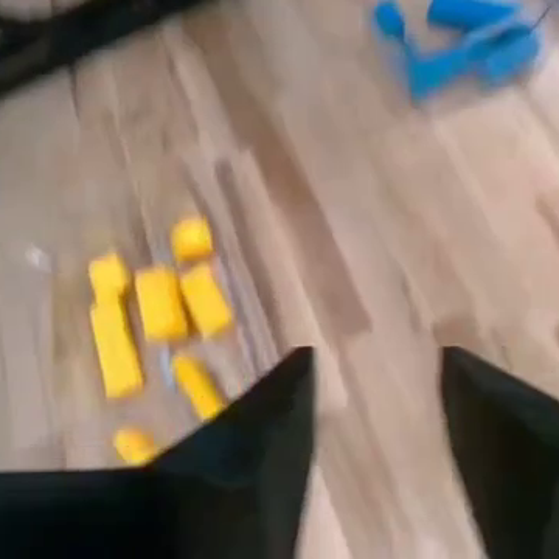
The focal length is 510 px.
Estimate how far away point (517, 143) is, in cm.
47.5
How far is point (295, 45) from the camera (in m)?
0.56
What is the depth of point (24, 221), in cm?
55.0
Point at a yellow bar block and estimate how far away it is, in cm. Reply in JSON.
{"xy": [112, 331], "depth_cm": 46.8}
